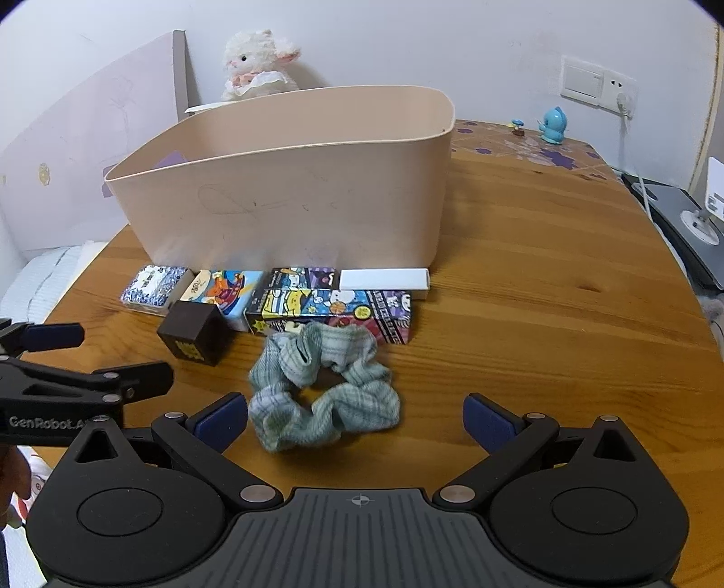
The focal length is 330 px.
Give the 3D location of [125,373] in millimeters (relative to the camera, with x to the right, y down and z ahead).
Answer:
(-113, 27, 134)

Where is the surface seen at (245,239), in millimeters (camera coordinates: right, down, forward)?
(-83, -57, 234)

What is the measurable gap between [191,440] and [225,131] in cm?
40.2

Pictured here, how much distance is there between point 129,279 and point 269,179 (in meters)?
0.234

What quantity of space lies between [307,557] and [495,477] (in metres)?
0.042

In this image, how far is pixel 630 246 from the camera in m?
0.279

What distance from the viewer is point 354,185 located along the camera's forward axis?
0.189m

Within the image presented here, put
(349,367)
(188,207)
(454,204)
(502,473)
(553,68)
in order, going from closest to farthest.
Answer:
(502,473)
(349,367)
(188,207)
(454,204)
(553,68)

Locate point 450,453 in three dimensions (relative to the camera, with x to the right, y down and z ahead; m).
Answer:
(0.050, 0.075, 0.171)

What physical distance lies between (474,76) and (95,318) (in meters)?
0.701

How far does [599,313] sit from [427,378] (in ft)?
0.523

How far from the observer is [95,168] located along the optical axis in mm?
692

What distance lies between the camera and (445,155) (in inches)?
7.28

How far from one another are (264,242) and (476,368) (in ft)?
0.557

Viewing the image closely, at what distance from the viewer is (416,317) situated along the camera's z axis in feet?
0.781

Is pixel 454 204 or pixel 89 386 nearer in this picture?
pixel 89 386

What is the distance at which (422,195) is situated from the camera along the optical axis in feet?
0.645

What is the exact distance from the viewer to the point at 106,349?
9.59 inches

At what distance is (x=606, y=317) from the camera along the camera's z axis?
221 millimetres

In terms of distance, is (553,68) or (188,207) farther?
(553,68)

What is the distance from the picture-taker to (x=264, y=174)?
0.612 feet

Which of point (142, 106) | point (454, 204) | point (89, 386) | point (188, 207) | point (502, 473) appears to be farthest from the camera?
point (142, 106)

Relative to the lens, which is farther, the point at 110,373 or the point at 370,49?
the point at 370,49
